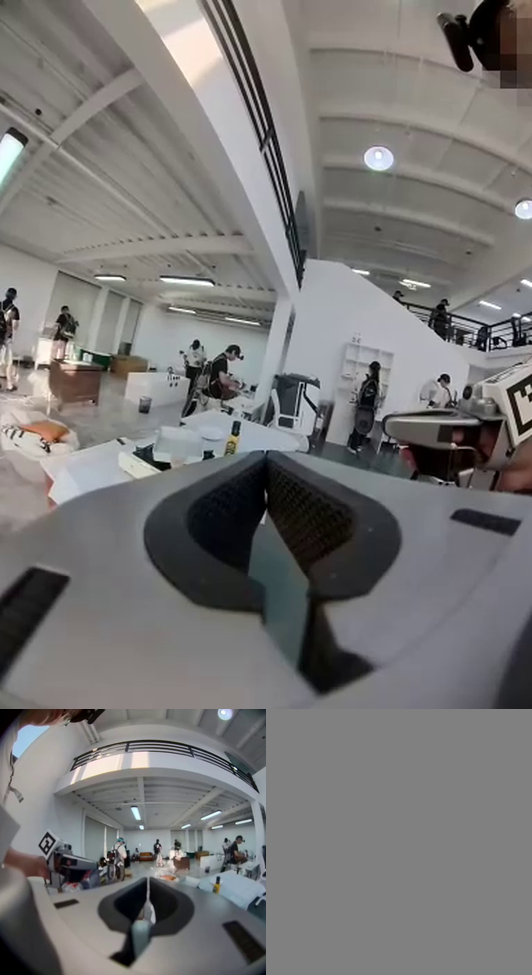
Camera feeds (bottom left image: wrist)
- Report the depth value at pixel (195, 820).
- The distance from the camera to pixel (195, 820) comes out to 3.91 metres.
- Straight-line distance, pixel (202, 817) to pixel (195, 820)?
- Pixel (202, 817) and pixel (195, 820) are 1.52 metres apart.
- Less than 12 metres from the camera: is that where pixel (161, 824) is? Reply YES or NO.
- YES
